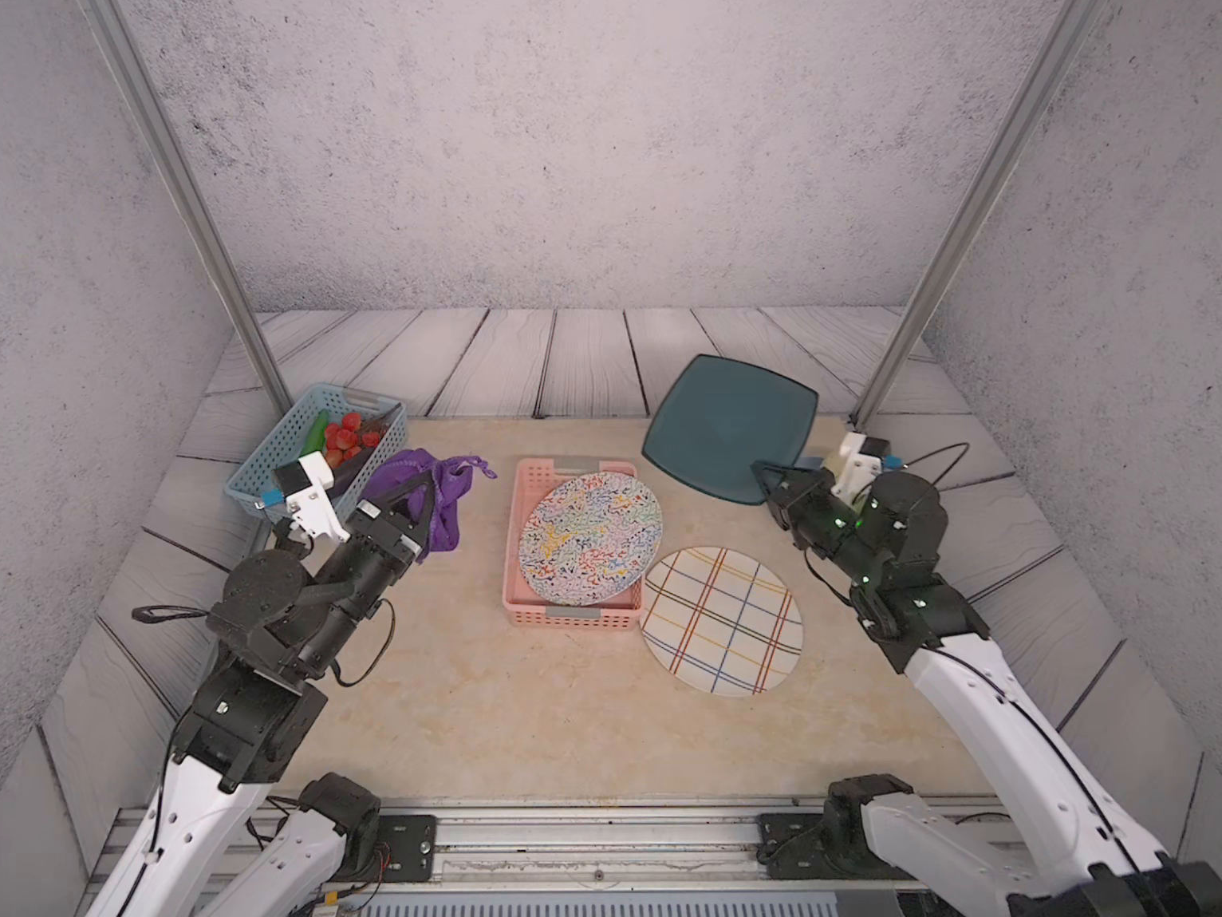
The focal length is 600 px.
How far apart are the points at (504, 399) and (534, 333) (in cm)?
17.4
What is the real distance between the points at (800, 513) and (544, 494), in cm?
51.2
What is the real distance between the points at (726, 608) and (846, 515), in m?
0.367
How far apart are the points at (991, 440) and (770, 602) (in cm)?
41.4
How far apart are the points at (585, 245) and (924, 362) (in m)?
0.644
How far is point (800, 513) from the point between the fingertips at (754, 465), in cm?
10.4
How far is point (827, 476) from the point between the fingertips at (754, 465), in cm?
11.2
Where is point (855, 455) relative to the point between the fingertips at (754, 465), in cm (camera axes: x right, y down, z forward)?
9.0, -1.2, -6.8
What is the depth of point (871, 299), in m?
1.067
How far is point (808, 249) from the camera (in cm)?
99.4
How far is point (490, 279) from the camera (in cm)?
103.9
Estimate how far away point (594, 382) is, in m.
1.204
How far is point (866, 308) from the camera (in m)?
1.079
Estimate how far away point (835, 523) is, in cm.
63.4
